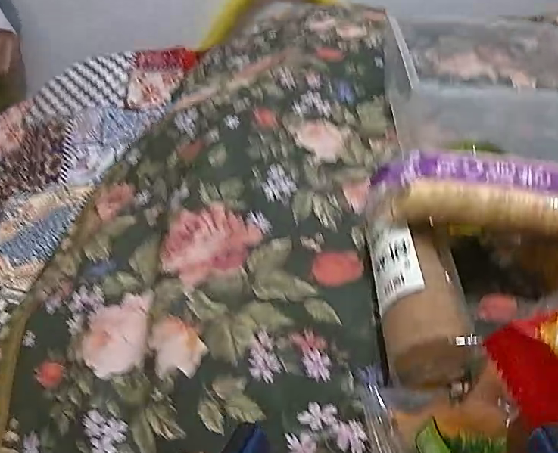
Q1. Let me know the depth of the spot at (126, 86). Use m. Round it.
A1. 0.85m

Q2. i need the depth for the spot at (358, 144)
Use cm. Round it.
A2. 34cm

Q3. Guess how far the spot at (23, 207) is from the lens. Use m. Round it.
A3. 0.63m

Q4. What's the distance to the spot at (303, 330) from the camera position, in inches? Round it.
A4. 8in

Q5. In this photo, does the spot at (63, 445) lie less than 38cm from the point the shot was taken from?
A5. yes

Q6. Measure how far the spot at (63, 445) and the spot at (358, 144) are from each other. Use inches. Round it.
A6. 11in

